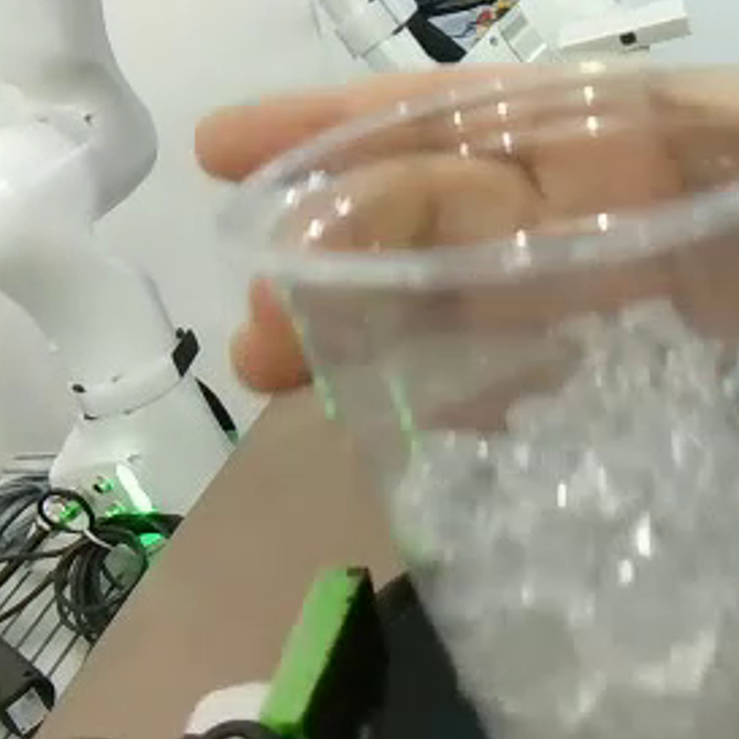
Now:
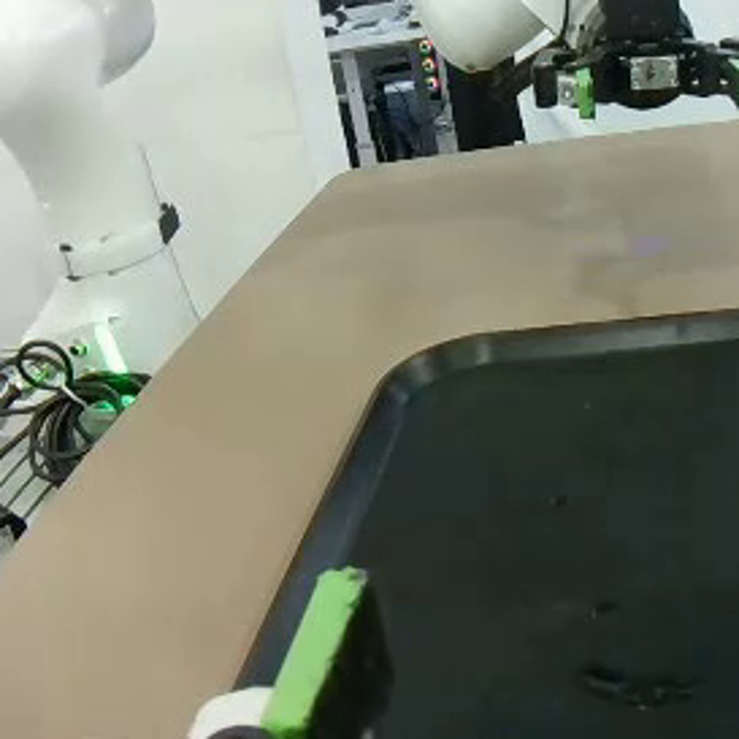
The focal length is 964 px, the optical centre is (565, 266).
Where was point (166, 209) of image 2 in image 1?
[182, 336]
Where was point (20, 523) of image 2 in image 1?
[46, 685]
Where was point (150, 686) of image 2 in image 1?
out of view
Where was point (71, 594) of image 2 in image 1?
out of view
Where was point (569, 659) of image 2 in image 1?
out of view
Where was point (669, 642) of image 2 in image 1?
out of view
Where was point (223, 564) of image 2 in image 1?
out of view
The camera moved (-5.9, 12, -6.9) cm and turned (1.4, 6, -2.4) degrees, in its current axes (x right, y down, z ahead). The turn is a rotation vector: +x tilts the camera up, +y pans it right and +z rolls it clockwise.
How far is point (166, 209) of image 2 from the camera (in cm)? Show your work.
In image 1: (182, 336)
Lens distortion: too large to triangulate
Depth by eye ≈ 84.8 cm
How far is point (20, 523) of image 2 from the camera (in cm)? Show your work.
In image 1: (46, 685)
Lens distortion: too large to triangulate
Depth by eye ≈ 62.9 cm
